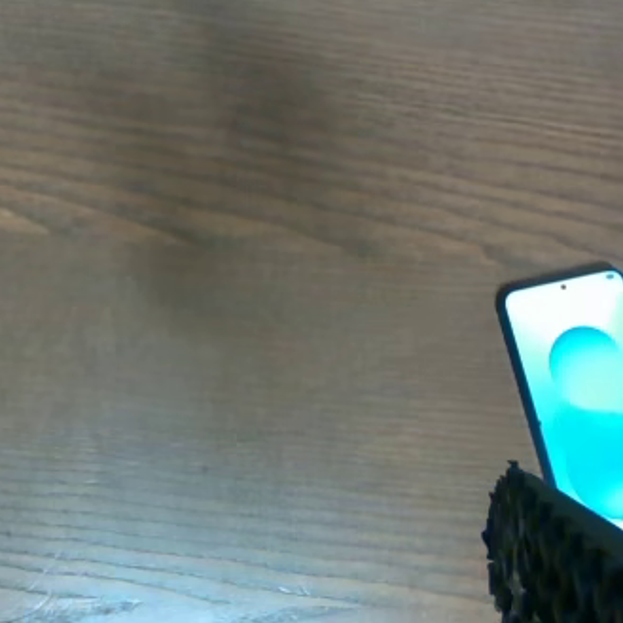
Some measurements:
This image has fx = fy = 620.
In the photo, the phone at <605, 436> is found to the right of the gripper.
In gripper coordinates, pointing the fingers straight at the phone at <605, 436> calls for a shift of 8 inches to the right and 6 inches down.
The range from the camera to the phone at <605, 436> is 13 inches.
